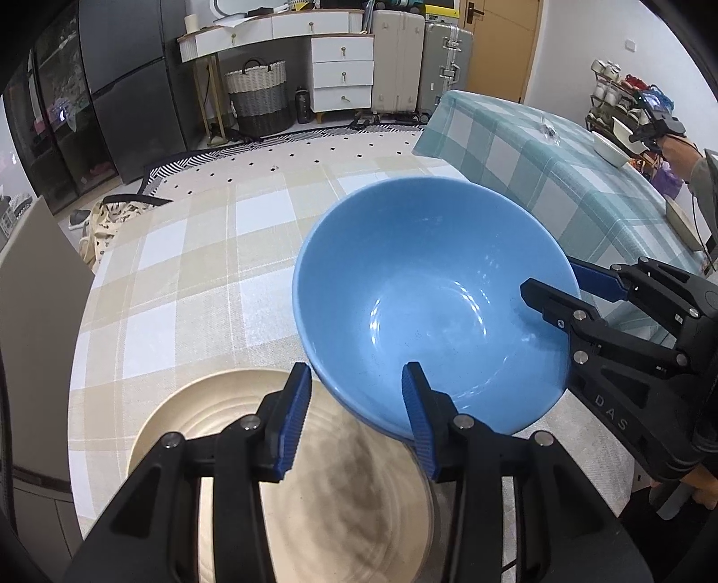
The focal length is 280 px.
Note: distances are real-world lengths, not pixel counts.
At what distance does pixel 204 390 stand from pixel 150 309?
0.494 ft

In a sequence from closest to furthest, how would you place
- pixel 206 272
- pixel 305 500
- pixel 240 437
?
pixel 240 437
pixel 305 500
pixel 206 272

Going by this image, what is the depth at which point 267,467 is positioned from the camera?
0.204 ft

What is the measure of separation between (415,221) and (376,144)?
4.042 feet

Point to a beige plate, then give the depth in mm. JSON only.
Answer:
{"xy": [332, 485], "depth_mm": 150}

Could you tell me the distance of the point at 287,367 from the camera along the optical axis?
0.699 ft

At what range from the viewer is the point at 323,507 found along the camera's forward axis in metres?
0.141

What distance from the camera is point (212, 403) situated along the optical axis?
170mm

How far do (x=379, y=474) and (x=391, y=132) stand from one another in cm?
156.8

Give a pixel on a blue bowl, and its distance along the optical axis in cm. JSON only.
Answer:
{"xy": [431, 292], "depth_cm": 20.0}

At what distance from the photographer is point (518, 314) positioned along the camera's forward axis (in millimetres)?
165

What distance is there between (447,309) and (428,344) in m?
0.031

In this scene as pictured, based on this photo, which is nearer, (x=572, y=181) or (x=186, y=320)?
(x=186, y=320)

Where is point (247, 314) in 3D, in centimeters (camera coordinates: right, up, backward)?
(-10.1, -1.6, -24.0)

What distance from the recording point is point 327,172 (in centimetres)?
38.1

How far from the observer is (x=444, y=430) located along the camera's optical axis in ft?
0.242

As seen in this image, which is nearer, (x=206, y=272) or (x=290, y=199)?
(x=206, y=272)

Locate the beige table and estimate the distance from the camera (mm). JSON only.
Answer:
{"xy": [180, 278], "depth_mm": 263}

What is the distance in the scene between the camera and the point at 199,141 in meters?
1.285

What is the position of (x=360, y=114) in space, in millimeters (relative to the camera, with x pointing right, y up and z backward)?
(22, 1074, -1366)
